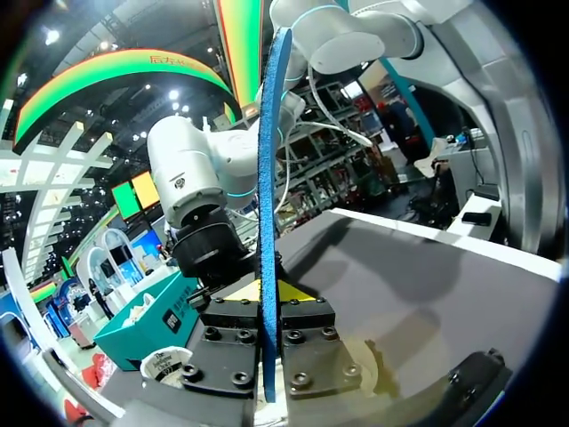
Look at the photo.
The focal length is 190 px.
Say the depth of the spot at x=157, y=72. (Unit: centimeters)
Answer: Approx. 270.8 cm.
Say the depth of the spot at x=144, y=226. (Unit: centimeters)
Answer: Approx. 547.8 cm.
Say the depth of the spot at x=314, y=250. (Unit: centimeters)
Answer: Approx. 57.0 cm.
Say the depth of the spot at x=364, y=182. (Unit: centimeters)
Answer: Approx. 235.8 cm.
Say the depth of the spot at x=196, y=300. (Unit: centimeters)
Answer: Approx. 20.3 cm.
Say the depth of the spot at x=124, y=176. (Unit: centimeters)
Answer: Approx. 515.7 cm.
